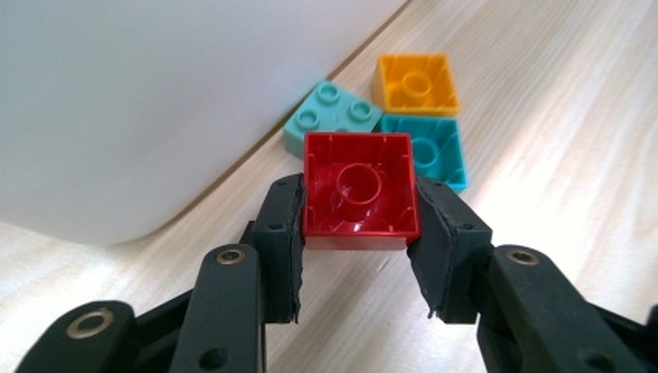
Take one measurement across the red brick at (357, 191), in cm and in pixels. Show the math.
Physical size ≈ 3.0 cm
Edge pixels: (306, 191), (416, 191)
Size in the image = 416 - 306 = 110 px
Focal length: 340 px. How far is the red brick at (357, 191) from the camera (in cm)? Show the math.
Depth = focal length × physical size / size in the image = 340 × 3.0 / 110 = 9.3 cm
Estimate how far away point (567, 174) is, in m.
0.158
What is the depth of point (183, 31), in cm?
7.8
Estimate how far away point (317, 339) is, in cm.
12.4
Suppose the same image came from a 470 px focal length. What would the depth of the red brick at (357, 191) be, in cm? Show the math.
Depth = focal length × physical size / size in the image = 470 × 3.0 / 110 = 12.8 cm
